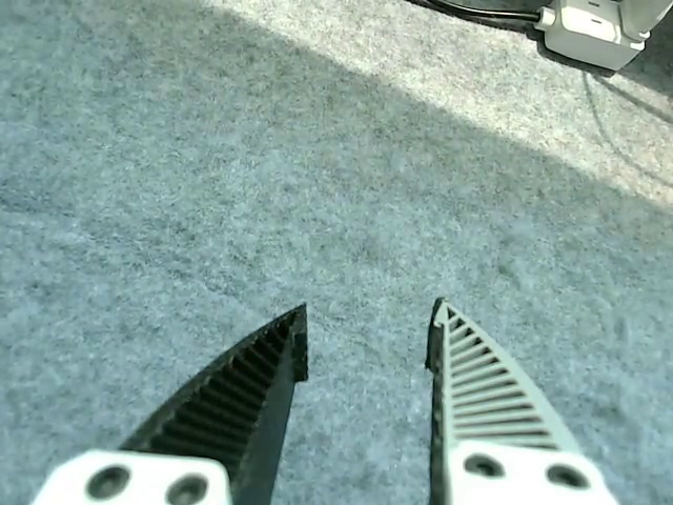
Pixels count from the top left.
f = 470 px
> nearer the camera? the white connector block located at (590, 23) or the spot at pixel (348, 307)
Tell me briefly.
The spot at pixel (348, 307), I think.
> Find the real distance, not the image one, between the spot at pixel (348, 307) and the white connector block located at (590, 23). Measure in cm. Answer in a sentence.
My estimate is 19.5 centimetres.
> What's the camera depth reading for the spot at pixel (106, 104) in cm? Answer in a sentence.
I'd say 19.4 centimetres.
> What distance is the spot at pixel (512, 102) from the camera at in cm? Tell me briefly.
Maybe 24.1 centimetres.
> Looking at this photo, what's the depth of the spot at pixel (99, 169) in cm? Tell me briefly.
Roughly 18.4 centimetres.
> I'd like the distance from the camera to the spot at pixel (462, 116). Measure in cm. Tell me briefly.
Estimated at 23.1 centimetres.
